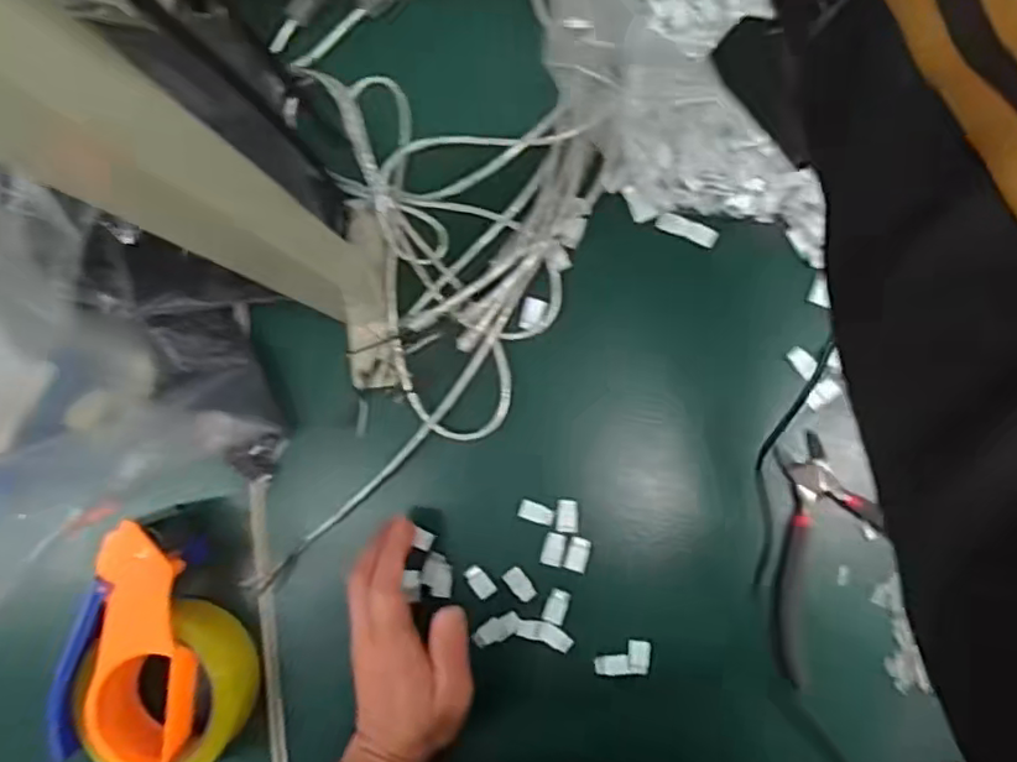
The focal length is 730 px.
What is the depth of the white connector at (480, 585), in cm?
47.6
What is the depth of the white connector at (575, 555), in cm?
47.4
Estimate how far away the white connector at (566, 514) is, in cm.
47.7
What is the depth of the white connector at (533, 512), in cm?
47.8
